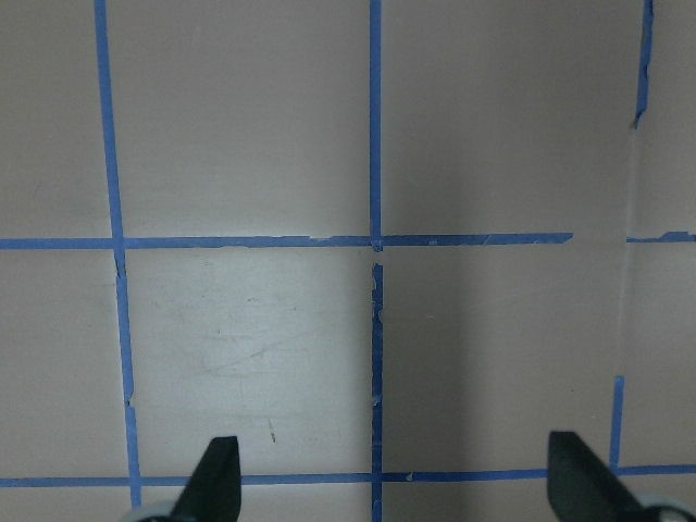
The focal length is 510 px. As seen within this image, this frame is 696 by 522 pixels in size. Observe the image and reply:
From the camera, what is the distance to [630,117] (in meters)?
0.461

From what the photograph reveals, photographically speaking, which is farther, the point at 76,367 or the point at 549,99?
the point at 76,367

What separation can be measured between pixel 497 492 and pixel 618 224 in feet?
0.963

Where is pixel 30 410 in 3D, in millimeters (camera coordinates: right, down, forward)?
(-318, 147, 495)

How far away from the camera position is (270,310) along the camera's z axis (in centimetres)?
48.4

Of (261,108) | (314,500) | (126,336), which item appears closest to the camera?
(261,108)

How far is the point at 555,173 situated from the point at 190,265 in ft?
1.143

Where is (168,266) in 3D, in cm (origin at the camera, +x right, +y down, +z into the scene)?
(-17.6, 0.6, 47.5)

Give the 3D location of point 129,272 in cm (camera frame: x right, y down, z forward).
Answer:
(-21.2, 1.1, 47.5)

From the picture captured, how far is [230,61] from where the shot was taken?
444 millimetres

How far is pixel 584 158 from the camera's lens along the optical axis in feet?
1.533

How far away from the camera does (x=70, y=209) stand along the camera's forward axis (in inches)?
18.25

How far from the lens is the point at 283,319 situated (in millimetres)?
486

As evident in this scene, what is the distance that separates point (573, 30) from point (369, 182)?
8.77 inches

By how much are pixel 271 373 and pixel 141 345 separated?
0.126 metres

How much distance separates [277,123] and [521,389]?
0.346 metres

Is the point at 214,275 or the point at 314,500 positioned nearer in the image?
the point at 214,275

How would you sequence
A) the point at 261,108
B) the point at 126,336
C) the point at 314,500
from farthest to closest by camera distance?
the point at 314,500 > the point at 126,336 > the point at 261,108

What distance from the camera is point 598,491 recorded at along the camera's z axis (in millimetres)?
112

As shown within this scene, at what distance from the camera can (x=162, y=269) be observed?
475 mm

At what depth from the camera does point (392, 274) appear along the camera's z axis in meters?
0.482

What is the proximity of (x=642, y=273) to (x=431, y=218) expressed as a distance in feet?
0.694

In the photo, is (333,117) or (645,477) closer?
(333,117)
